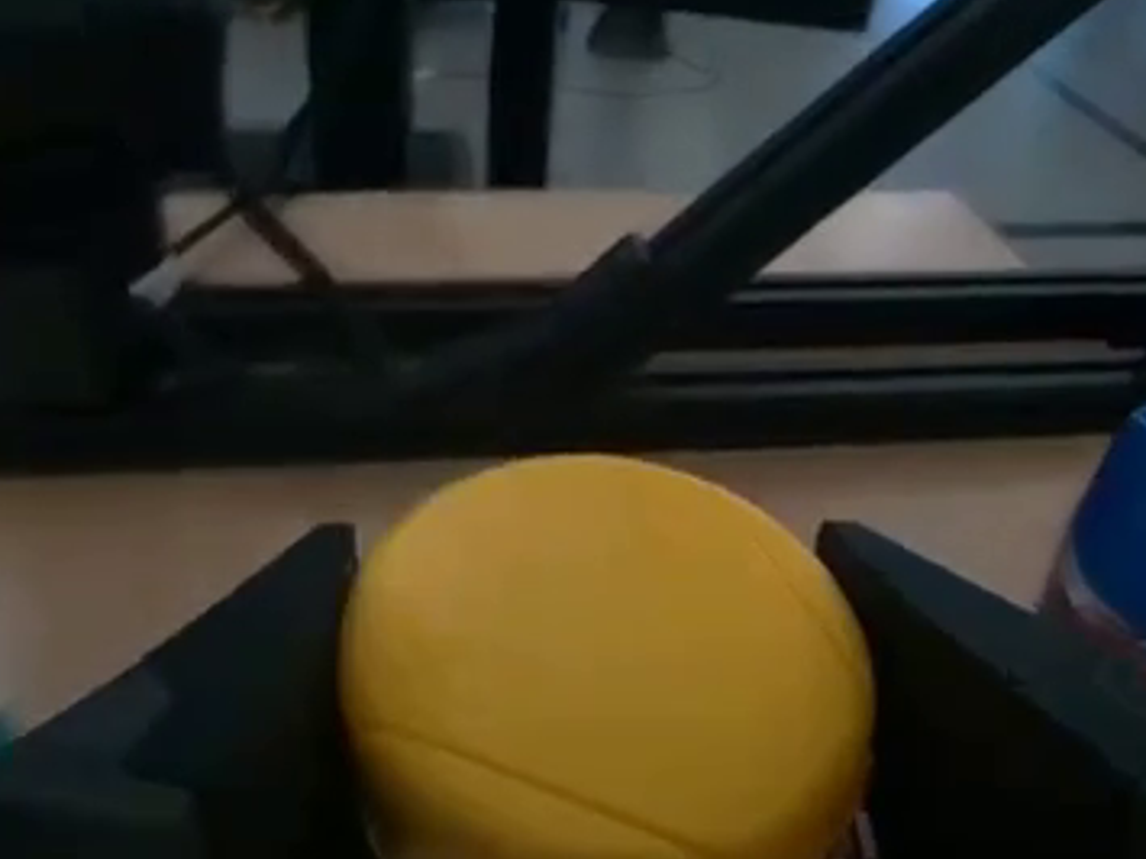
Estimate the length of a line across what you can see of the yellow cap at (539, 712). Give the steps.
Physical size ~ 4.1 cm
Endpoints: (347, 712), (869, 712)
Apparent size = 869 - 347 = 522 px
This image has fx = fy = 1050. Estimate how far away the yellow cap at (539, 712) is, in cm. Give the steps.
Distance = focal length * physical size / apparent size = 1050 * 4.1 / 522 = 8.2 cm
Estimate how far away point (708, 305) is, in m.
0.28
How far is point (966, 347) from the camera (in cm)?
34.2
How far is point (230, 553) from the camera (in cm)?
27.1
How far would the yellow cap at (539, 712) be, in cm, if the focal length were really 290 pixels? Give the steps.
Distance = focal length * physical size / apparent size = 290 * 4.1 / 522 = 2.3 cm
